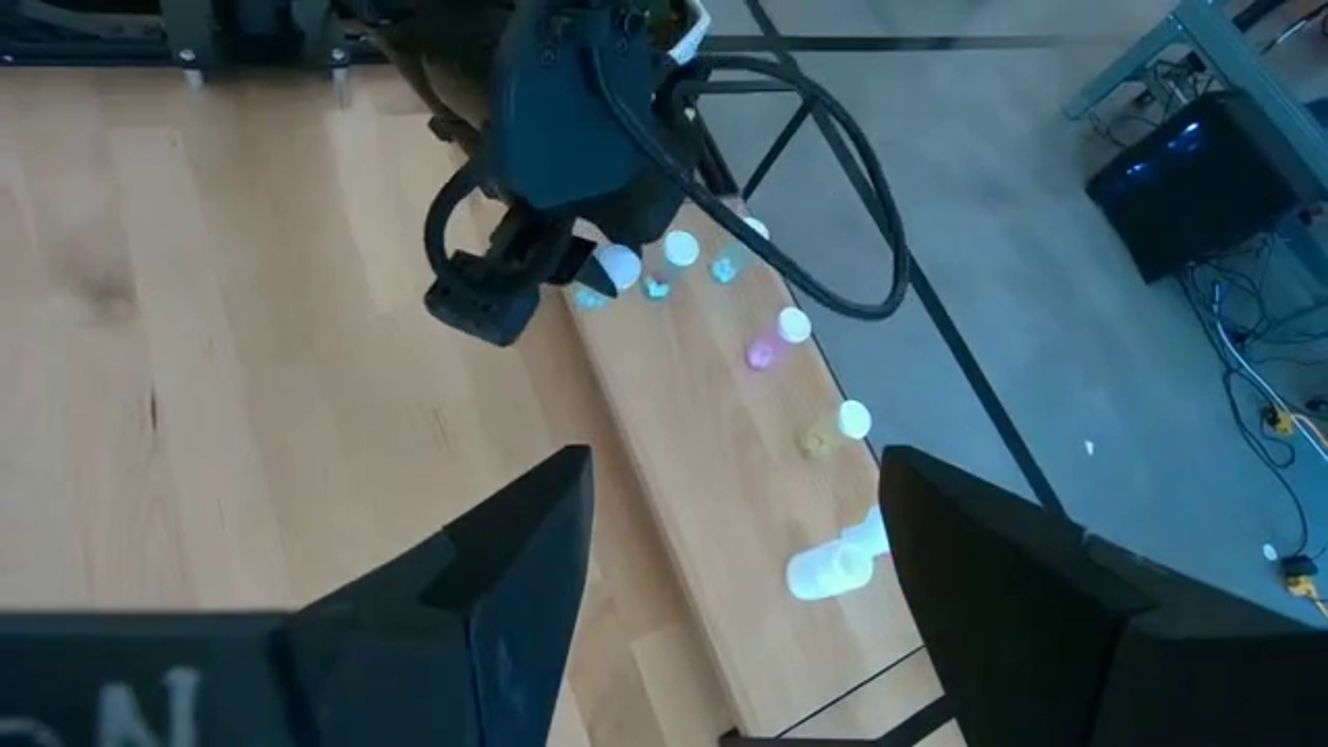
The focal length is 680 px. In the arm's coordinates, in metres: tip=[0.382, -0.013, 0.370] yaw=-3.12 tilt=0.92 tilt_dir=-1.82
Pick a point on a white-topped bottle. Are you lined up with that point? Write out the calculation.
White-topped bottle: at (679, 256)
Where the gripper would land if lowered vertically: (482, 671)
Offset right in the picture ≈ 0.094 m
Offset up in the picture ≈ 0.271 m
Picture right, in the arm's axes = (cos(yaw), sin(yaw)) = (cos(-3.12), sin(-3.12)) = (-1.000, -0.022)
Picture up, in the arm's axes = (-sin(yaw), cos(yaw)) = (0.022, -1.000)
Move = offset right × picture right + offset up × picture up = 0.094 × (-1.000, -0.022) + 0.271 × (0.022, -1.000) = (-0.088, -0.273) m
Target = tip + move = (0.382, -0.013) + (-0.088, -0.273) = (0.294, -0.286) m
Distance to move = √((-0.088)² + (-0.273)²) = 0.287 m
Lined up (within 0.02 m)? 0.287 ≥ 0.02, so no
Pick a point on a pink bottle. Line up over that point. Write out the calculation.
Pink bottle: at (791, 330)
Where the gripper would land if lowered vertically: (482, 671)
Offset right in the picture ≈ 0.183 m
Offset up in the picture ≈ 0.227 m
Picture right, in the arm's axes = (cos(yaw), sin(yaw)) = (cos(-3.12), sin(-3.12)) = (-1.000, -0.022)
Picture up, in the arm's axes = (-sin(yaw), cos(yaw)) = (0.022, -1.000)
Move = offset right × picture right + offset up × picture up = 0.183 × (-1.000, -0.022) + 0.227 × (0.022, -1.000) = (-0.178, -0.231) m
Target = tip + move = (0.382, -0.013) + (-0.178, -0.231) = (0.204, -0.244) m
Distance to move = √((-0.178)² + (-0.231)²) = 0.292 m
Lined up before the move (within 0.02 m)? 0.292 ≥ 0.02, so no
